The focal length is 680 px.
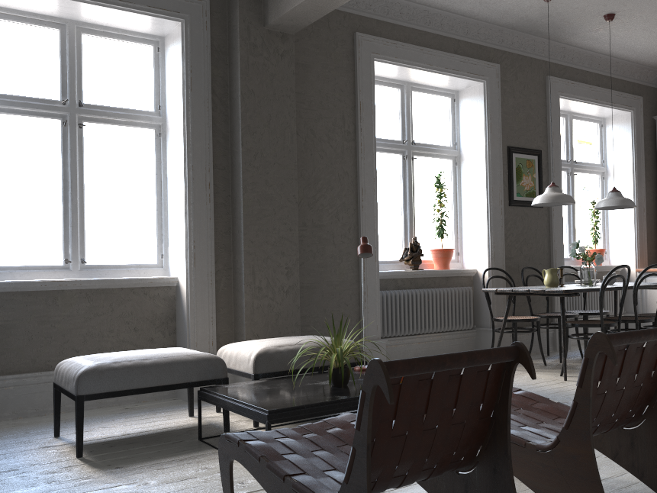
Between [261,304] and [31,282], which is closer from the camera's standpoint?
[31,282]

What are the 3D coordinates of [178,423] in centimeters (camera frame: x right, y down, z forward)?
(-92, 109, 425)

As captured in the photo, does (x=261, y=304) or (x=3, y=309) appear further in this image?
(x=261, y=304)

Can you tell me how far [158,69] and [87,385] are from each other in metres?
2.76

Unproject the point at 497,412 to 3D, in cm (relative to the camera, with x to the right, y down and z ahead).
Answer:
(48, 48, 190)

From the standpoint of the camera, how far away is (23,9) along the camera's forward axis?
15.9 ft

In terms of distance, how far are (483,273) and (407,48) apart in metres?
2.20

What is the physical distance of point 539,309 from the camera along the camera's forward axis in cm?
701

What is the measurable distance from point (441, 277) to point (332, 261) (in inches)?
56.0

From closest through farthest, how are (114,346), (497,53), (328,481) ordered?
(328,481), (114,346), (497,53)

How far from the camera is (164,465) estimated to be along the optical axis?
333cm

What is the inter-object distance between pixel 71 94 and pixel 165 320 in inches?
69.3

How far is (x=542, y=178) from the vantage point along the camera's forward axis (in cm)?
709

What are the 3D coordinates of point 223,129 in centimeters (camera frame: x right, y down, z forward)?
(-79, -89, 521)

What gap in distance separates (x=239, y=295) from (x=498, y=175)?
3.07 meters

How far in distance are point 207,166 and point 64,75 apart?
3.86 ft

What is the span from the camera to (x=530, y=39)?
695 cm

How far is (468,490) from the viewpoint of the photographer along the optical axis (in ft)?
6.56

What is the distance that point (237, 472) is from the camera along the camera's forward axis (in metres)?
3.15

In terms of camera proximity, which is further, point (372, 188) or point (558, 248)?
point (558, 248)

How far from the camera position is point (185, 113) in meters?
5.05

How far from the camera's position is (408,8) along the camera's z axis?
6.12m

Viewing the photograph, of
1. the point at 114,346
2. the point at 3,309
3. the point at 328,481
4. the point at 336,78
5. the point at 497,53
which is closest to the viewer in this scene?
the point at 328,481
